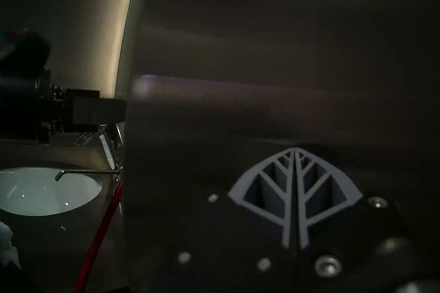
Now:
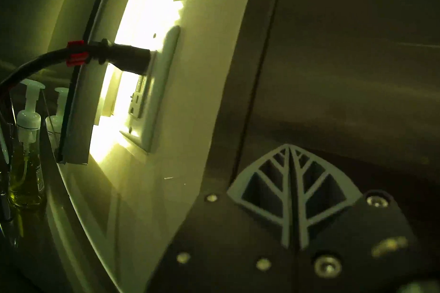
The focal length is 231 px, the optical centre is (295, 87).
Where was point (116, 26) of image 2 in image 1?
hidden
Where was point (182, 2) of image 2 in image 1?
hidden
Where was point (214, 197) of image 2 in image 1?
on the gripper
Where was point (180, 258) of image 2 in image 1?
on the gripper
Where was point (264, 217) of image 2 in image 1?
on the gripper
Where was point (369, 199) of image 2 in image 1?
on the gripper
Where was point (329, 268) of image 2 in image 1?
on the gripper
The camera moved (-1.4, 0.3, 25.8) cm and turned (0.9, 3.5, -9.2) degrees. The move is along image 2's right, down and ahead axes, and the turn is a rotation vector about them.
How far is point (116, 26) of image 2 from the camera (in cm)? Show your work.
Match in image 1: hidden, so can't triangulate
Depth by eye ≈ 22.9 cm
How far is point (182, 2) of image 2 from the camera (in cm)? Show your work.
Match in image 1: hidden, so can't triangulate
Depth by eye ≈ 23.4 cm
